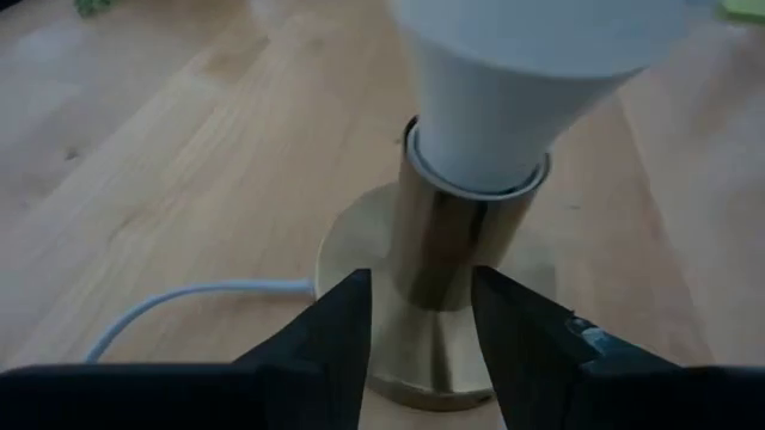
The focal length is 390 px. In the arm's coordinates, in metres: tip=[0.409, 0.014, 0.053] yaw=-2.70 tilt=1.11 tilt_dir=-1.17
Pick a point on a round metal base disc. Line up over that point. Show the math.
Round metal base disc: at (428, 374)
Spot straight below the gripper: (421, 285)
Error right in the image ≈ 0.006 m
Error up in the image ≈ -0.013 m
Image right, in the arm's axes = (cos(yaw), sin(yaw)) = (cos(-2.70), sin(-2.70)) = (-0.904, -0.427)
Image up, in the arm's axes = (-sin(yaw), cos(yaw)) = (0.427, -0.904)
Move = error right × image right + error up × image up = 0.006 × (-0.904, -0.427) + (-0.013) × (0.427, -0.904) = (-0.011, 0.009) m
Goal = tip + move = (0.409, 0.014) + (-0.011, 0.009) = (0.398, 0.023) m
Distance to move = √((-0.011)² + 0.009²) = 0.014 m
Lined up before moving (within 0.02 m)? 0.014 < 0.02, so yes
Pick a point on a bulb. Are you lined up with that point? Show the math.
Bulb: at (519, 60)
Spot straight below the gripper: (421, 285)
Error right in the image ≈ 0.004 m
Error up in the image ≈ -0.006 m (as if seen from straight overhead; perspective puts the point's pixel above the landing spot)
Image right, in the arm's axes = (cos(yaw), sin(yaw)) = (cos(-2.70), sin(-2.70)) = (-0.904, -0.427)
Image up, in the arm's axes = (-sin(yaw), cos(yaw)) = (0.427, -0.904)
Move = error right × image right + error up × image up = 0.004 × (-0.904, -0.427) + (-0.006) × (0.427, -0.904) = (-0.006, 0.004) m
Goal = tip + move = (0.409, 0.014) + (-0.006, 0.004) = (0.403, 0.018) m
Distance to move = √((-0.006)² + 0.004²) = 0.007 m
Lined up (within 0.02 m)? 0.007 < 0.02, so yes
